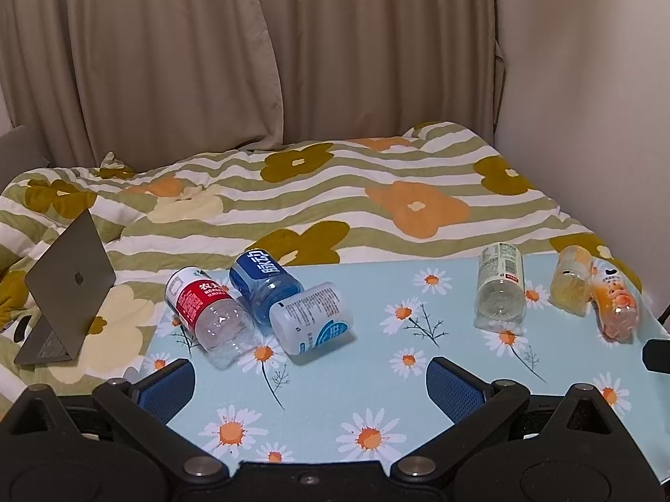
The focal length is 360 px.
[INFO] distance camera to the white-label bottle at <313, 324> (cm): 35.5
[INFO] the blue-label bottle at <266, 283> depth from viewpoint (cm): 39.1
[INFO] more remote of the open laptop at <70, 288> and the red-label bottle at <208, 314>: open laptop
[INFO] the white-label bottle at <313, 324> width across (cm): 7.9
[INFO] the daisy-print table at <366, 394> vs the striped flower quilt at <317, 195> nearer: daisy-print table
